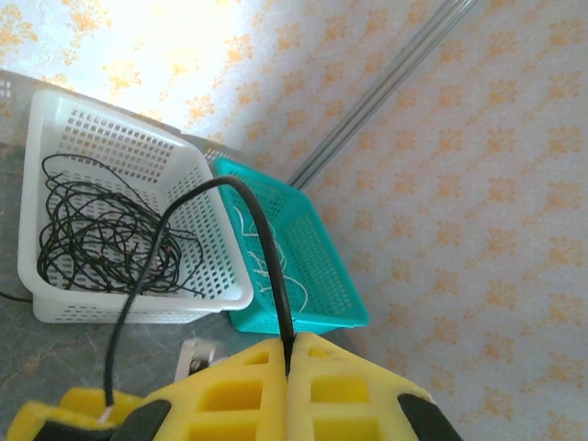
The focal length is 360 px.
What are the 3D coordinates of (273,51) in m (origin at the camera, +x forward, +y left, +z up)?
(0.637, 0.029, 0.300)

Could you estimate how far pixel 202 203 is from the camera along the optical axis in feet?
1.936

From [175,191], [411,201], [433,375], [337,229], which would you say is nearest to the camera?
[175,191]

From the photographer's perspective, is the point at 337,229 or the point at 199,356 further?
the point at 337,229

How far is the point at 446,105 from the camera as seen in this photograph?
2.409ft

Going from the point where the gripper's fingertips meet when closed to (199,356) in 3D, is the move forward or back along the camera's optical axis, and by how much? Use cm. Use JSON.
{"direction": "forward", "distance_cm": 14.0}

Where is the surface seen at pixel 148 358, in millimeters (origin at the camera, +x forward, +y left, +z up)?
(440, 173, -169)

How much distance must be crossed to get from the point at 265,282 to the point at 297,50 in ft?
1.422

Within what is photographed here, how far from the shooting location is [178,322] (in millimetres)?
487

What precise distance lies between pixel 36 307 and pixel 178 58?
411 mm

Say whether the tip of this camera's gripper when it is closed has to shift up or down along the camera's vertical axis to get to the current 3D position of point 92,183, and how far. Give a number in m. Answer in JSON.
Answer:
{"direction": "up", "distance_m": 0.094}

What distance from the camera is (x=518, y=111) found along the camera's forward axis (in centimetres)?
64.9

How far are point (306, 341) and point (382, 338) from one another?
744mm

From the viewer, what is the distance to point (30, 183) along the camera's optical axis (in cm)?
37.3

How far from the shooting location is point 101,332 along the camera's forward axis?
425 millimetres

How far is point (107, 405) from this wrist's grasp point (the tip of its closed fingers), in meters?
0.239

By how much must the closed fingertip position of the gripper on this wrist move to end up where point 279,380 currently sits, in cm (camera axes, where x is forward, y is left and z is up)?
(-2.5, 0.3, 0.4)

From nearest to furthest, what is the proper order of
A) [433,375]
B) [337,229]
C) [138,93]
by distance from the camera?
[138,93]
[433,375]
[337,229]

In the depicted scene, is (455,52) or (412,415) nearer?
(412,415)

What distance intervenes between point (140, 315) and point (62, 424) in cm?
22.2

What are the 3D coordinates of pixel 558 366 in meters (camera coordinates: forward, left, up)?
(0.576, -0.432, -0.233)

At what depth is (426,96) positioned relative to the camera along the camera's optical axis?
0.761 m

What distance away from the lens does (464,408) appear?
652 mm

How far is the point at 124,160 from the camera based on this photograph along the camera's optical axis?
1.987 feet

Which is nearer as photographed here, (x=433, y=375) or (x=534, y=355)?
(x=534, y=355)

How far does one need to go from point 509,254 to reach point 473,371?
223mm

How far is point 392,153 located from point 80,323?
663 millimetres
